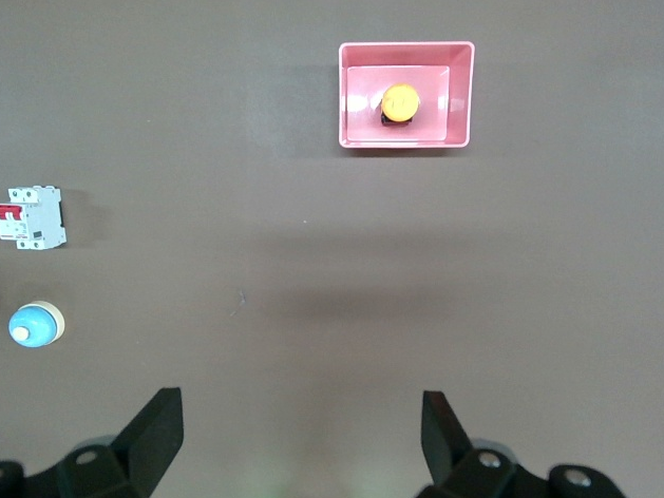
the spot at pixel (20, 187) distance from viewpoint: 54.9 cm
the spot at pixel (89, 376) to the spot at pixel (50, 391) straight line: 7.1 cm
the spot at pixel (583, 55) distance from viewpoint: 49.6 cm
